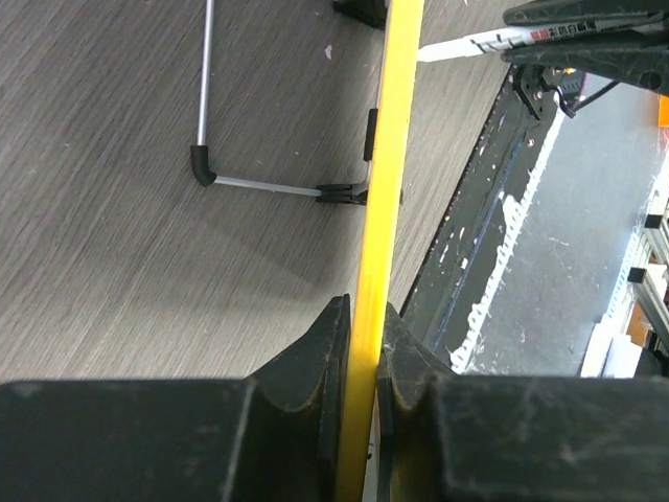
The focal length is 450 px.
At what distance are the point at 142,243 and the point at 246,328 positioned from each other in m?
0.094

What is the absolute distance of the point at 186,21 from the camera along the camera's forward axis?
280mm

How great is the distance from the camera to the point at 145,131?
274mm

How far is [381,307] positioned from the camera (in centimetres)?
9.3

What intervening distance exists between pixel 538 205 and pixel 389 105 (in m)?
0.536

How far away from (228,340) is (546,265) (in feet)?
1.477

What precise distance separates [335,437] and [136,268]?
8.75 inches

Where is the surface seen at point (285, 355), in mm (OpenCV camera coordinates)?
(-10, 21, 94)

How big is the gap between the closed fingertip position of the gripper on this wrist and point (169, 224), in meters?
0.181

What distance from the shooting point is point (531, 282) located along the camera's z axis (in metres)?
0.571

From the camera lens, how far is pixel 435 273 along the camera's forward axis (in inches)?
17.81

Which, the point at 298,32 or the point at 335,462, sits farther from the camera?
the point at 298,32

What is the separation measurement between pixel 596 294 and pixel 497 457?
0.796 m

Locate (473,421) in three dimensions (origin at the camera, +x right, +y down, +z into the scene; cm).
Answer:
(1.1, 1.3, 3.4)

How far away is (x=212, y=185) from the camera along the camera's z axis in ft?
0.991

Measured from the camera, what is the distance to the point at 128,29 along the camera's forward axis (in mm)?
262

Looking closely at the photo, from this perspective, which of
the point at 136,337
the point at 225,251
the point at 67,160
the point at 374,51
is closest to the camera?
the point at 67,160

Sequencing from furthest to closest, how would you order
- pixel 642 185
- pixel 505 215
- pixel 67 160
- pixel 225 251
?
1. pixel 642 185
2. pixel 505 215
3. pixel 225 251
4. pixel 67 160

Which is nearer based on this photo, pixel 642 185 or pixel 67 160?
pixel 67 160

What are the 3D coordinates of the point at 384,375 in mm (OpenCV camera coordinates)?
(9, 24, 85)

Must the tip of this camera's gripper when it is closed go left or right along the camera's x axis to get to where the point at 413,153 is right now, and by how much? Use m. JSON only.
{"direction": "right", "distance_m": 0.066}

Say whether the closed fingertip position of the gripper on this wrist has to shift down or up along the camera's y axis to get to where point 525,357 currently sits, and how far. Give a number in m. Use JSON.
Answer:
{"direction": "down", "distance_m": 0.122}

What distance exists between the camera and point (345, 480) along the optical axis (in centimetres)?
9.1

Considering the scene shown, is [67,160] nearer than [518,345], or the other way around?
[67,160]

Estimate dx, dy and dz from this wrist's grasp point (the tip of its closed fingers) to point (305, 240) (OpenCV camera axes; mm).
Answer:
(-29, -27, 203)

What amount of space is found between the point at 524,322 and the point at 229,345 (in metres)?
0.405

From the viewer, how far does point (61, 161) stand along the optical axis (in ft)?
0.821
